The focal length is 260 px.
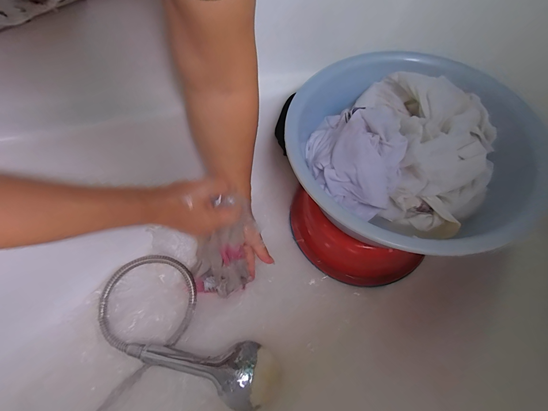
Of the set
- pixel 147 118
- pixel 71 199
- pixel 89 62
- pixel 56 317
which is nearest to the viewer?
pixel 71 199

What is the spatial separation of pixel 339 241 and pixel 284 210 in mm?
160

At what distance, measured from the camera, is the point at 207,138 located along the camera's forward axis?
341 mm

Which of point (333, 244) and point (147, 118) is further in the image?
point (333, 244)

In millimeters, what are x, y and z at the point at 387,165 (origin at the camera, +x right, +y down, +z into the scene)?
(162, -57, 373)

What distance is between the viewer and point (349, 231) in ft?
1.366

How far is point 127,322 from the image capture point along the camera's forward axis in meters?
0.483

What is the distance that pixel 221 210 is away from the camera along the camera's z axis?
1.140 feet

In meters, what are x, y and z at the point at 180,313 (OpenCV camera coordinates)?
(-0.173, 0.199, 0.485)

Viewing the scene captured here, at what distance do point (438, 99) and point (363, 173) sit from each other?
0.196 meters

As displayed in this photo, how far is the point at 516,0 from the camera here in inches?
24.57

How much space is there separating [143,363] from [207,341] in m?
0.117

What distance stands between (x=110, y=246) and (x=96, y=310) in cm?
12.4

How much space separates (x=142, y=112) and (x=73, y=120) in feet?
0.274

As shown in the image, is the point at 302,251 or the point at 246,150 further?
the point at 302,251

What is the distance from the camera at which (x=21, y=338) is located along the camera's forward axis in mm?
479

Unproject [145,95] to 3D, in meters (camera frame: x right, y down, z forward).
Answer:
(-0.184, -0.157, 0.375)

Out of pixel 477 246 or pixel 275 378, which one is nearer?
pixel 477 246

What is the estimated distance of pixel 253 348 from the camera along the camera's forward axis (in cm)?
46.1

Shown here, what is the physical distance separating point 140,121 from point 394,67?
16.33 inches

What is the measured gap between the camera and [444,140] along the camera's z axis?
0.378 meters

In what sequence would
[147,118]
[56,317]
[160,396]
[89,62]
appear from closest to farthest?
[89,62] → [147,118] → [160,396] → [56,317]

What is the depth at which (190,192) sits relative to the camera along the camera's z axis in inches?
12.75
